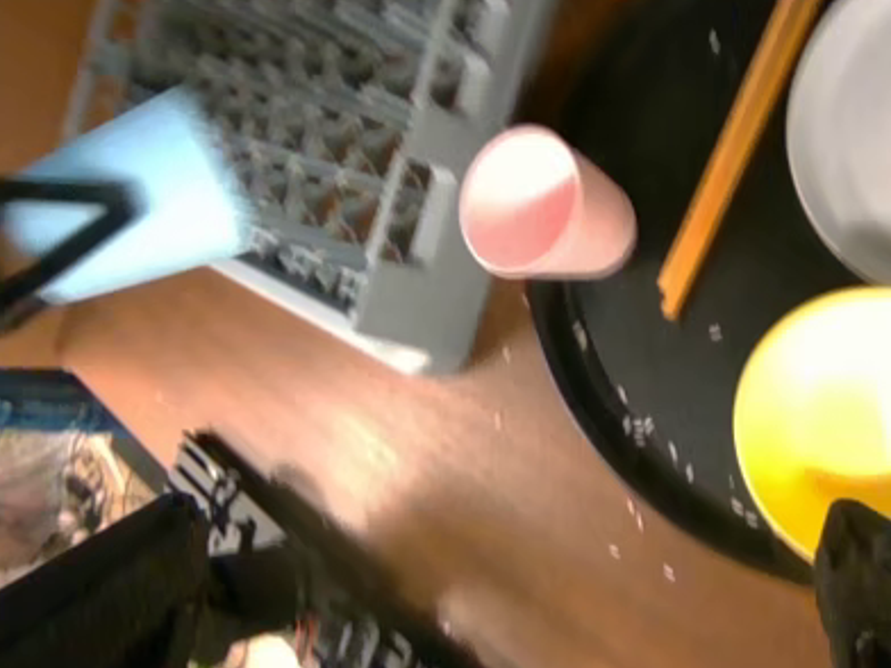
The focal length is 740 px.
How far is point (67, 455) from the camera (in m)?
2.258
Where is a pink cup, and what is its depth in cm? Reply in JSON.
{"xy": [546, 212], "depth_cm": 42.8}
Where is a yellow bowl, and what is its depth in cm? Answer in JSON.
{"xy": [889, 403], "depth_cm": 34.5}
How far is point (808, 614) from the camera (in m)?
0.358
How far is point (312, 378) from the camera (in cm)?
60.1
